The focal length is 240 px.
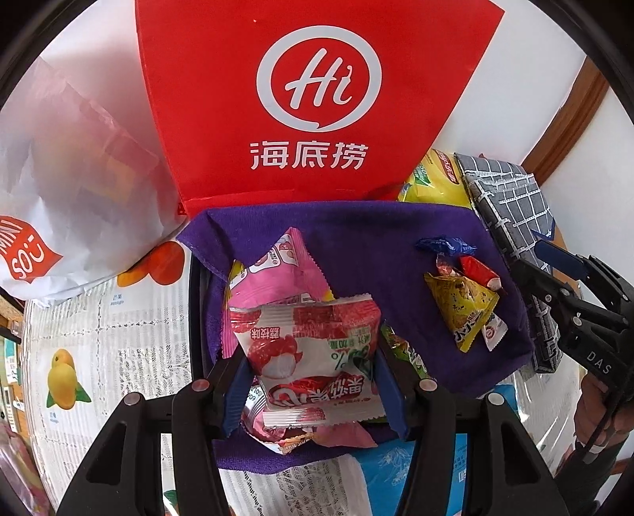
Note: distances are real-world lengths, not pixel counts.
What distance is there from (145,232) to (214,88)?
146 millimetres

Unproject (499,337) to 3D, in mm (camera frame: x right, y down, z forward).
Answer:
(208, 69, 207)

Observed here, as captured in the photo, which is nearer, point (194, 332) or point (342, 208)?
point (194, 332)

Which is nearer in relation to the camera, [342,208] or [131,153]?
[131,153]

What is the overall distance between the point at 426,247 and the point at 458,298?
0.08m

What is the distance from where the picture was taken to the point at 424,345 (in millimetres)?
206

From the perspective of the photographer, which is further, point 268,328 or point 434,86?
point 434,86

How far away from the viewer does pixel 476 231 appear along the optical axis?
0.847 feet

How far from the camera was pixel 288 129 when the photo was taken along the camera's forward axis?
0.15 meters

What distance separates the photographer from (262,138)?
156 mm

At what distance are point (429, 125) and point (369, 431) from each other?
243 millimetres

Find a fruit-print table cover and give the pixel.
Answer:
(98, 326)

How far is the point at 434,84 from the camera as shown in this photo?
0.12m

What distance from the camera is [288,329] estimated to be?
9.5cm

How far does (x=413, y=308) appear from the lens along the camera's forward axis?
0.22 metres

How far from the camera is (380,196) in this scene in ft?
0.79

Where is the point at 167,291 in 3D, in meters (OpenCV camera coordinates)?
(-0.136, 0.014, 0.199)

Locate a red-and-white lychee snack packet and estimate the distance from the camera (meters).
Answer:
(313,357), 0.094 meters

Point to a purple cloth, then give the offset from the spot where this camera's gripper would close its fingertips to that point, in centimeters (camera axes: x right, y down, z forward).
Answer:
(368, 235), offset (5.9, -7.8, 12.1)

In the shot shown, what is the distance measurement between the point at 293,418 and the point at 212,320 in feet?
0.33
